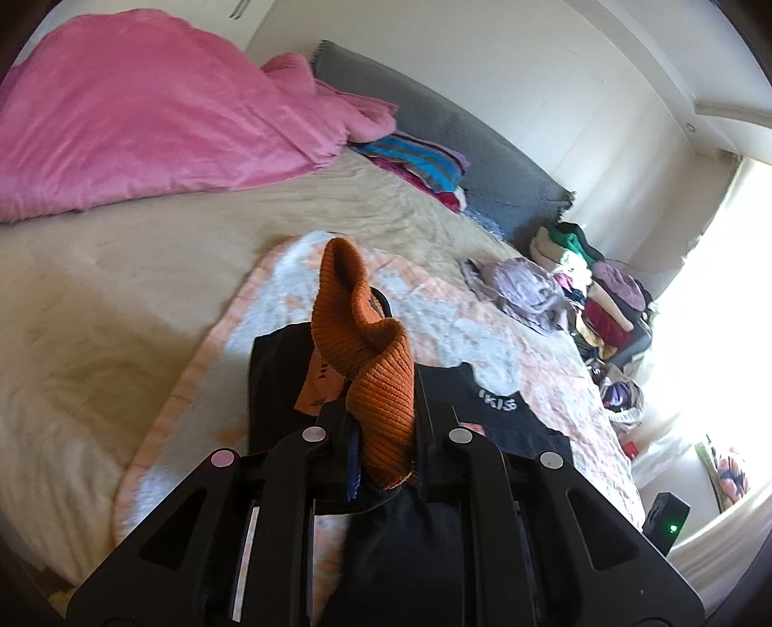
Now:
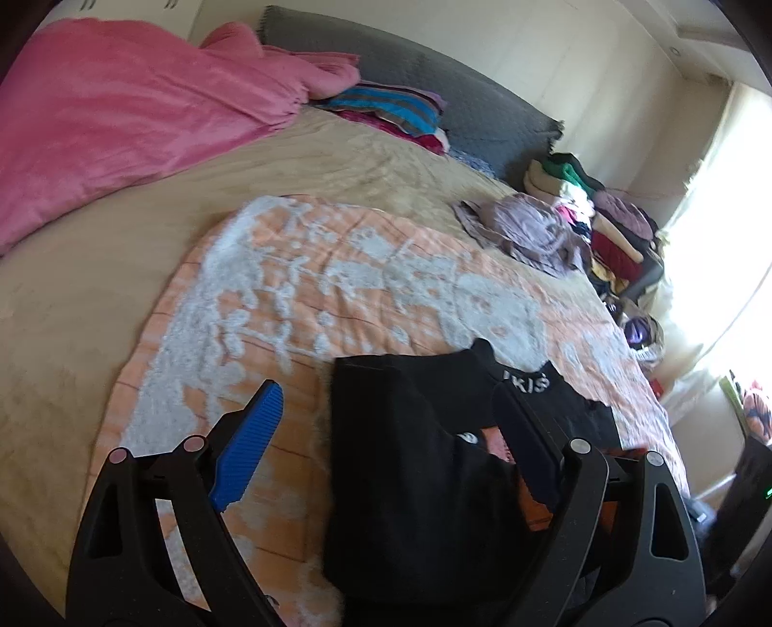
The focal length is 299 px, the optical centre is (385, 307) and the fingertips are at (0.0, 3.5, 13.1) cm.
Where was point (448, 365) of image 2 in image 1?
[439, 375]
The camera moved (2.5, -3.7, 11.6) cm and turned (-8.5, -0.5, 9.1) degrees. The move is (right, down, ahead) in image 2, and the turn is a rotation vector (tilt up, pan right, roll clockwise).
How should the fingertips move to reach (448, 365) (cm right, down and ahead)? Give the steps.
Same point in image 1: (439, 375)
Lens distortion: small
Corrected for the turn = (439, 375) rotated by (8.5, 0.5, -9.1) degrees = (447, 320)
Parallax in y = 320 − 365 = -45 px
Pixels from centre = 320 − 307 = 13 px
Depth = (focal length × move down − pixels from centre × move ahead) ÷ parallax = (299 × (-3.7) − 13 × 11.6) ÷ (-45) = (-1106.3 − 150.8) ÷ (-45) = -1257.1 ÷ (-45) = 27.9 cm
Right of the camera ≈ 6.1 cm
Down from the camera ≈ 5.6 cm
Offset = (right, down, depth) − fingertips = (6.1, 5.6, 27.9) − (0.0, 3.5, 13.1) = (6.1, 2.1, 14.8) cm
Between the fingers? no
